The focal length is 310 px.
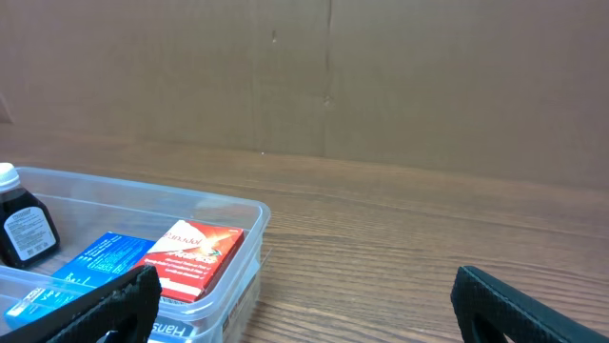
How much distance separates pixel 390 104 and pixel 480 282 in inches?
20.39

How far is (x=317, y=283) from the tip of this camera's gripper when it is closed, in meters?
0.258

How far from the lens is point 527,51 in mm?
480

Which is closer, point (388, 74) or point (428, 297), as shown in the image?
point (428, 297)

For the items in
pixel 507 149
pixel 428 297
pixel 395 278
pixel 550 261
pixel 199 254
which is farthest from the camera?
pixel 507 149

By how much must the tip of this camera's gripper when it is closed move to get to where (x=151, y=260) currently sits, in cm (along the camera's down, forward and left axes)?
(4.0, 15.9, 12.4)

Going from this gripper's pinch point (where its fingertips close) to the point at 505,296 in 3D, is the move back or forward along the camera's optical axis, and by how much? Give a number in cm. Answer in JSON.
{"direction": "back", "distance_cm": 2.4}

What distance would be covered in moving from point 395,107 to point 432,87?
7.0cm

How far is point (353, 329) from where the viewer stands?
0.286 m

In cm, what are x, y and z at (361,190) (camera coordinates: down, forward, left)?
(3.4, 52.1, -10.0)

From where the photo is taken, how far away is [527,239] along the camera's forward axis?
409 millimetres

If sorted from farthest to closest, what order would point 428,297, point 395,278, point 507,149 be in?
point 507,149, point 395,278, point 428,297

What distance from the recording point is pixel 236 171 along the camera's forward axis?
581 millimetres

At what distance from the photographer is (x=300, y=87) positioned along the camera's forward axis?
1.924 feet

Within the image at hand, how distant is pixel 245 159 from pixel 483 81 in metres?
0.451

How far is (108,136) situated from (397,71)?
0.666m

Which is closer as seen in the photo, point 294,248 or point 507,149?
point 294,248

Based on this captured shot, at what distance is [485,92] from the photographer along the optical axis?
1.701 ft

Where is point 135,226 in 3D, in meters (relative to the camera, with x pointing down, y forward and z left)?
(0.063, 0.346, 0.187)

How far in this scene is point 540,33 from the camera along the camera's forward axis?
0.467 meters

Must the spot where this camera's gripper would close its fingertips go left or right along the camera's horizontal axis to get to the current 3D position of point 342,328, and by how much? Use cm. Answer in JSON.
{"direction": "right", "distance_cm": 3.8}

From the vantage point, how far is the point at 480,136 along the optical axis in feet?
1.808

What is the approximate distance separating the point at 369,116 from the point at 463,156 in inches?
7.49

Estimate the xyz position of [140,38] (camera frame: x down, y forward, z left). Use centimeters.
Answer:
(-26.4, 61.6, 32.4)

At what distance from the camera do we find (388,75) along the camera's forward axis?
54.2 centimetres

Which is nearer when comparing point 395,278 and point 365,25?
point 395,278

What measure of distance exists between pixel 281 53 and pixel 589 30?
0.476 metres
